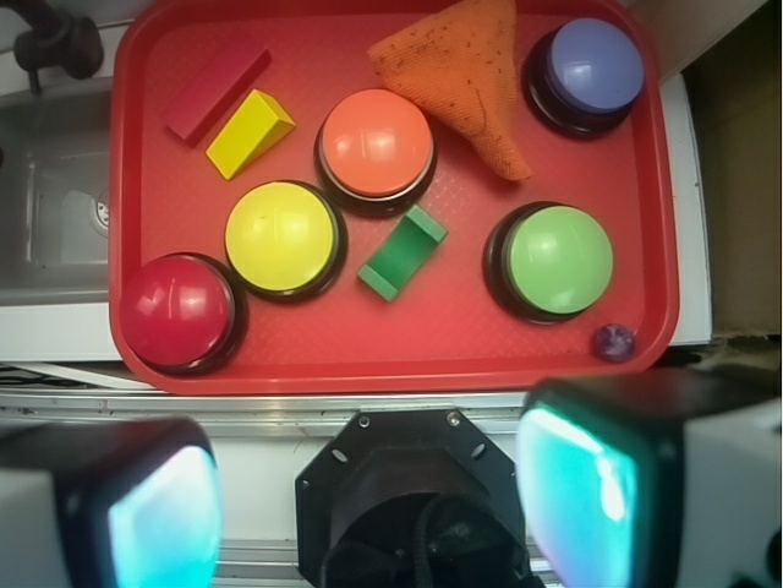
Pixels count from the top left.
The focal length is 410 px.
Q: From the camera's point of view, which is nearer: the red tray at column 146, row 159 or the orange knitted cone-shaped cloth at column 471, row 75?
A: orange knitted cone-shaped cloth
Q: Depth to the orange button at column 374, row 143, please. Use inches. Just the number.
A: 10.2
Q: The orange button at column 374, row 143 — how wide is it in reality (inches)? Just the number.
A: 2.8
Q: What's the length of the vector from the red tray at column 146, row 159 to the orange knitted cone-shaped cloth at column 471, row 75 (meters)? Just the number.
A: 0.239
